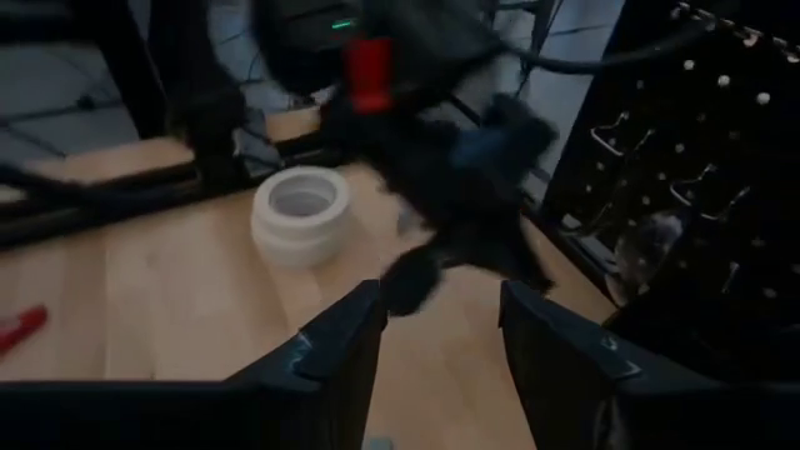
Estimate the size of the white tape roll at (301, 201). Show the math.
Physical size ≈ 10.8 cm
Opposite edges: (253, 213), (348, 220)
Size in the image = sqrt((348 - 253)^2 + (220 - 213)^2) = 95 px
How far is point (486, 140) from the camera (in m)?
0.242
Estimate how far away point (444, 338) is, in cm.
42.5
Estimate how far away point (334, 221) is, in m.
0.464
